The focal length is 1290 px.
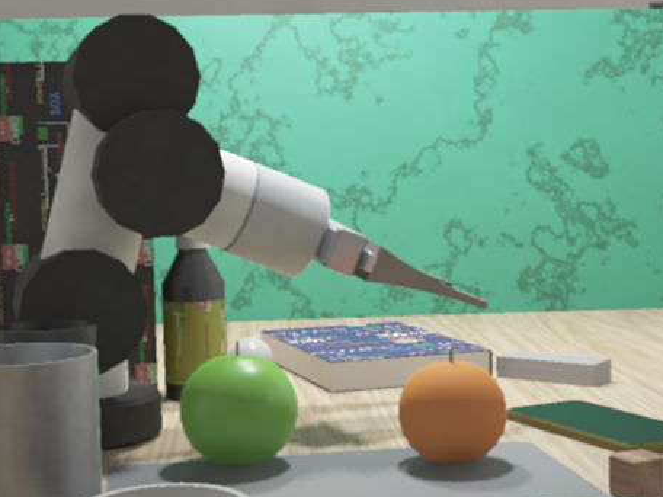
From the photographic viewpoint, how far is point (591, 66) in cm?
165.9

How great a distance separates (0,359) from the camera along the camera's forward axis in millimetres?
802

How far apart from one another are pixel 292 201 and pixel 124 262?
13.4cm

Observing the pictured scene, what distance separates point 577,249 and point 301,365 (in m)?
0.578

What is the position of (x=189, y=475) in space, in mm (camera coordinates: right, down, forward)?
(-94, 151, 856)

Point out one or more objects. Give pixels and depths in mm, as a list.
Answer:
- block (554, 368): 1164 mm
- cube (640, 475): 764 mm
- book (367, 353): 1183 mm

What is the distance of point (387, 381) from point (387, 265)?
0.710 feet

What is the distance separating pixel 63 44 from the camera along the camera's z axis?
1.609 m

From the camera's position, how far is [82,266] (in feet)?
3.042

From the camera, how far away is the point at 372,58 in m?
1.638

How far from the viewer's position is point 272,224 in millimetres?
964

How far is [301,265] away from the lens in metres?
0.986

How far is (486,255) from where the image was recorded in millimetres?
1667

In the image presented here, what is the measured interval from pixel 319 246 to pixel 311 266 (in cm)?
67.1

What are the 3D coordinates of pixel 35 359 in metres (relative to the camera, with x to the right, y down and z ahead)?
(-0.186, 0.070, 0.808)
